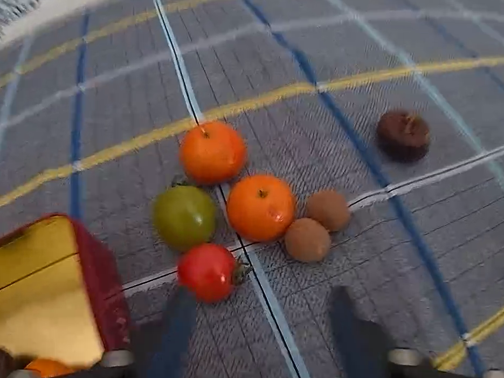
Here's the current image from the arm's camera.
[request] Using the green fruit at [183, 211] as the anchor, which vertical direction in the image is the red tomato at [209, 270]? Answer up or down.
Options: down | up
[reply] down
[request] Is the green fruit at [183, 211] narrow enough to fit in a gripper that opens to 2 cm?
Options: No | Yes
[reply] No
